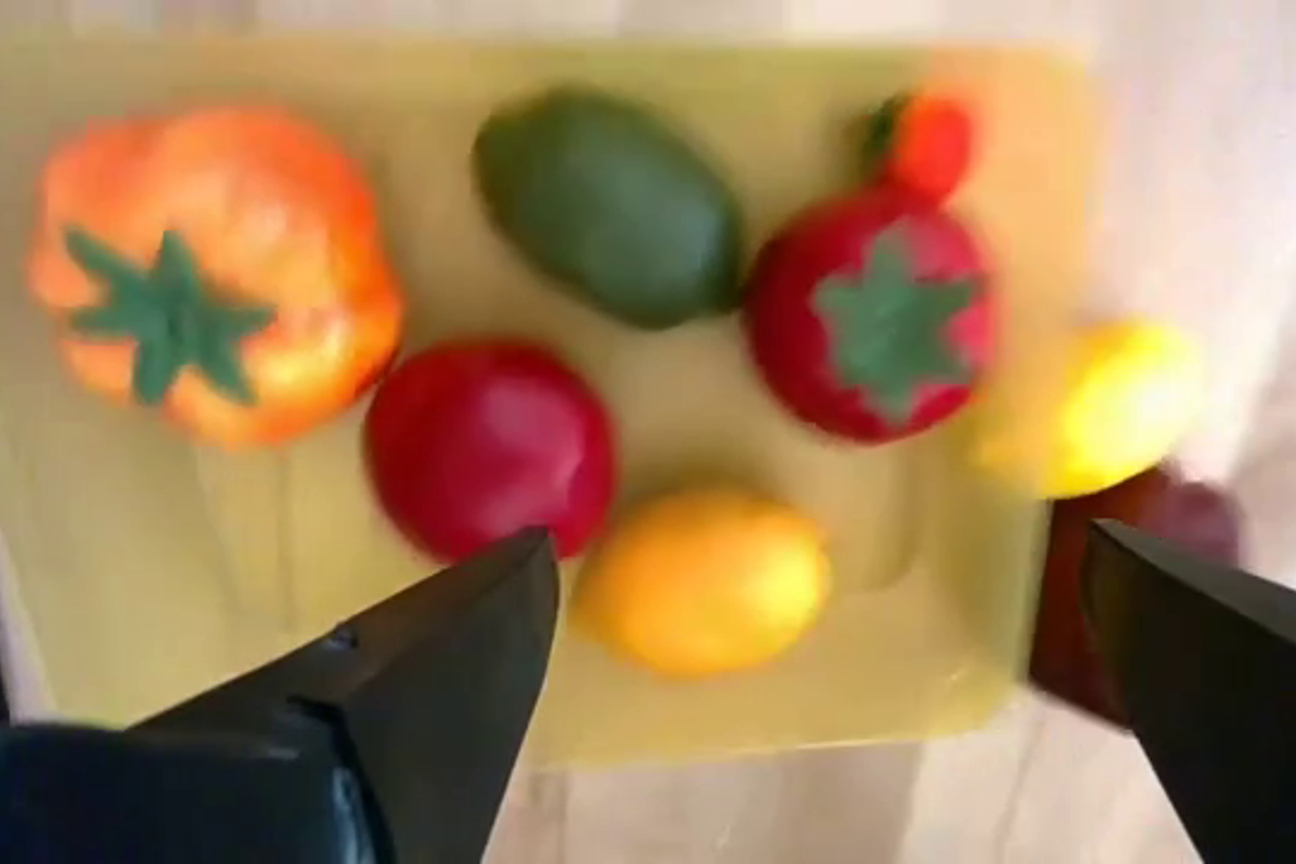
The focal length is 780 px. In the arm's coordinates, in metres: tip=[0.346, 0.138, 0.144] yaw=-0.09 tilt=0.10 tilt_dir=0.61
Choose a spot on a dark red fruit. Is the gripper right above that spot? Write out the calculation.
Dark red fruit: at (1203, 514)
Spot straight below the gripper: (735, 356)
Gap right in the picture ≈ 0.146 m
Gap up in the picture ≈ -0.046 m
Picture right, in the arm's axes = (cos(yaw), sin(yaw)) = (cos(-0.09), sin(-0.09)) = (0.996, -0.090)
Picture up, in the arm's axes = (-sin(yaw), cos(yaw)) = (0.090, 0.996)
Move = gap right · picture right + gap up · picture up = 0.146 · (0.996, -0.090) + (-0.046) · (0.090, 0.996) = (0.141, -0.059) m
New position = tip + move = (0.346, 0.138) + (0.141, -0.059) = (0.487, 0.079) m
Length of the move = √(0.141² + (-0.059)²) = 0.153 m
Lined up (within 0.02 m)? 0.153 ≥ 0.02, so no
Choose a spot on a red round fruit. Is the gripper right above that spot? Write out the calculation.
Red round fruit: at (488, 450)
Spot straight below the gripper: (735, 356)
Gap right in the picture ≈ -0.065 m
Gap up in the picture ≈ -0.011 m
Picture right, in the arm's axes = (cos(yaw), sin(yaw)) = (cos(-0.09), sin(-0.09)) = (0.996, -0.090)
Picture up, in the arm's axes = (-sin(yaw), cos(yaw)) = (0.090, 0.996)
Move = gap right · picture right + gap up · picture up = -0.065 · (0.996, -0.090) + (-0.011) · (0.090, 0.996) = (-0.066, -0.005) m
New position = tip + move = (0.346, 0.138) + (-0.066, -0.005) = (0.280, 0.133) m
Length of the move = √((-0.066)² + (-0.005)²) = 0.066 m
Lined up (within 0.02 m)? 0.066 ≥ 0.02, so no
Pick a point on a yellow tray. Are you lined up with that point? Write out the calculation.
Yellow tray: at (116, 627)
Spot straight below the gripper: (735, 356)
Gap right in the picture ≈ -0.180 m
Gap up in the picture ≈ -0.068 m
Picture right, in the arm's axes = (cos(yaw), sin(yaw)) = (cos(-0.09), sin(-0.09)) = (0.996, -0.090)
Picture up, in the arm's axes = (-sin(yaw), cos(yaw)) = (0.090, 0.996)
Move = gap right · picture right + gap up · picture up = -0.180 · (0.996, -0.090) + (-0.068) · (0.090, 0.996) = (-0.185, -0.052) m
New position = tip + move = (0.346, 0.138) + (-0.185, -0.052) = (0.161, 0.086) m
Length of the move = √((-0.185)² + (-0.052)²) = 0.192 m
Lined up (within 0.02 m)? 0.192 ≥ 0.02, so no
